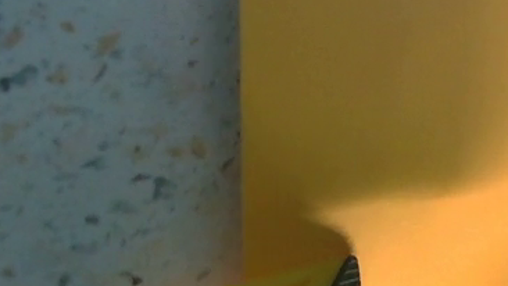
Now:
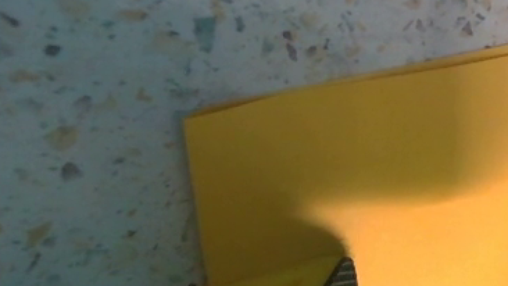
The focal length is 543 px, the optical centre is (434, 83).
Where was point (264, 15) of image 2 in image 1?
out of view
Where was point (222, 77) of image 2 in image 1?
out of view
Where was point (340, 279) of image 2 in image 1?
on the gripper
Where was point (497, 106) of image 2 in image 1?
out of view
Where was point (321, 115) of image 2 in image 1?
out of view
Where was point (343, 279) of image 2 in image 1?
on the gripper
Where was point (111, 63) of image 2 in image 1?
out of view
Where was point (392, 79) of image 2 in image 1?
out of view
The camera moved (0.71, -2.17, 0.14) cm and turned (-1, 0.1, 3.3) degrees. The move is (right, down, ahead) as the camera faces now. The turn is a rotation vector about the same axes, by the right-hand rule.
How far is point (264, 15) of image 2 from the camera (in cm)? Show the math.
Same point in image 1: out of view, so can't triangulate
Depth by eye ≈ 7.0 cm
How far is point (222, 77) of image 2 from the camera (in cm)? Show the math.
Same point in image 1: out of view, so can't triangulate
Depth by eye ≈ 6.9 cm
